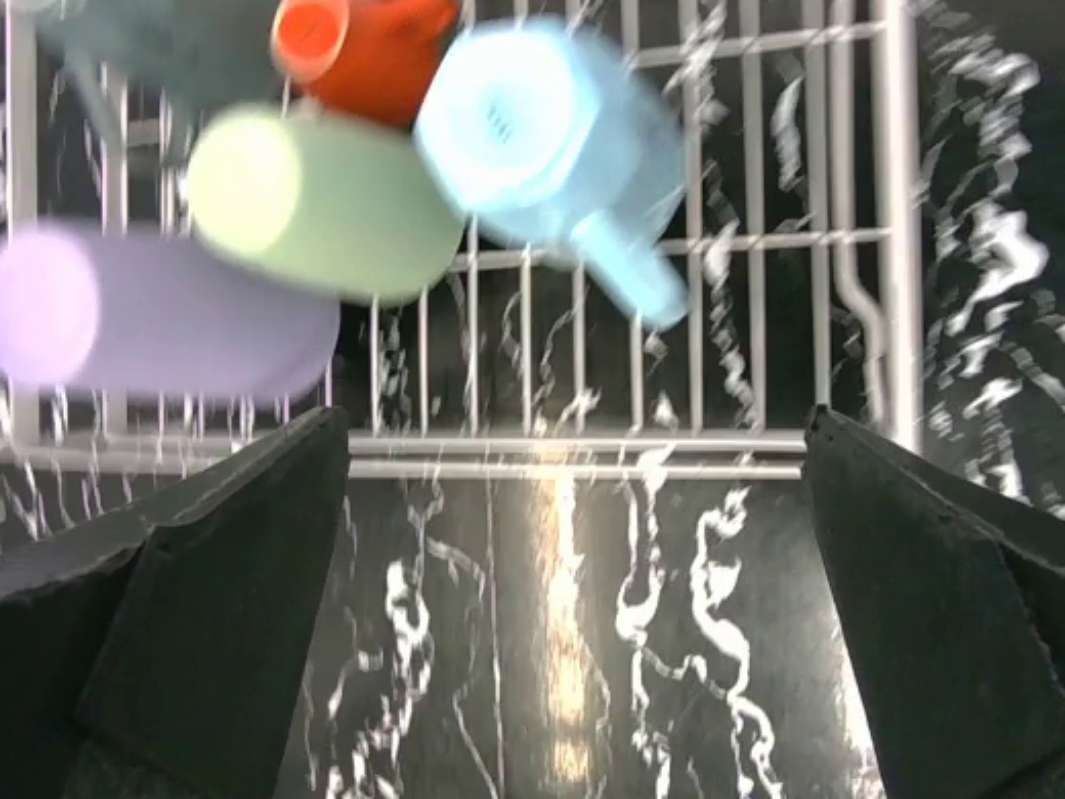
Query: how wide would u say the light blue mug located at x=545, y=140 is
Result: Roughly 6.8cm.
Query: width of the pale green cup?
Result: Roughly 7.0cm.
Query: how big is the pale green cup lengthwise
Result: Roughly 11.8cm.
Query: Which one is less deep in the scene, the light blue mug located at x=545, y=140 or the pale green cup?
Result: The light blue mug.
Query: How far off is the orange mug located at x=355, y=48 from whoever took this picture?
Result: Roughly 33.9cm.
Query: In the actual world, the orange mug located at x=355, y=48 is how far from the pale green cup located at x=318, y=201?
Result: Roughly 8.9cm.
